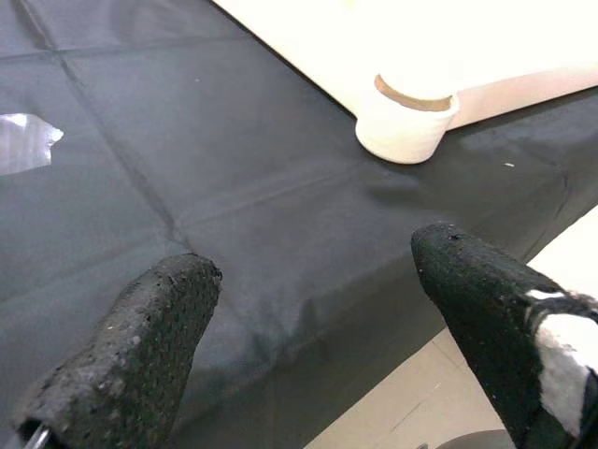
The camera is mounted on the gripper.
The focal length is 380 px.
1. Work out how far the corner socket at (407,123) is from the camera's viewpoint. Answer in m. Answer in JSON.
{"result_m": 0.238}
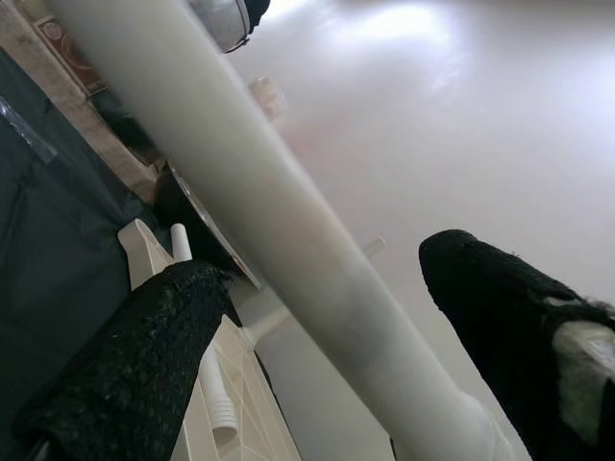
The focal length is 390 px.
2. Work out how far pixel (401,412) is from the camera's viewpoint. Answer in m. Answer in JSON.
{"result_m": 0.095}
